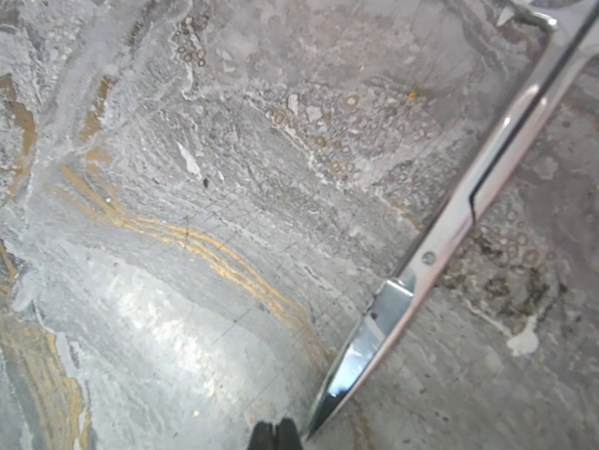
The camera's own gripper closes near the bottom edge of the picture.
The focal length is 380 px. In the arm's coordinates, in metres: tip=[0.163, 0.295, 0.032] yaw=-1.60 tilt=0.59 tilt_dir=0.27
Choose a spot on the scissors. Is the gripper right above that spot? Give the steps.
Scissors: at (578, 25)
Spot straight below the gripper: (281, 409)
Error right in the picture ≈ 0.087 m
Error up in the picture ≈ 0.105 m
Picture right, in the arm's axes = (cos(yaw), sin(yaw)) = (cos(-1.60), sin(-1.60)) = (-0.029, -1.000)
Picture up, in the arm's axes = (-sin(yaw), cos(yaw)) = (1.000, -0.029)
Move = error right × picture right + error up × picture up = 0.087 × (-0.029, -1.000) + 0.105 × (1.000, -0.029) = (0.102, -0.090) m
Target = tip + move = (0.163, 0.295) + (0.102, -0.090) = (0.265, 0.205) m
Distance to move = √(0.102² + (-0.090)²) = 0.136 m
Lined up (within 0.02 m)? 0.136 ≥ 0.02, so no
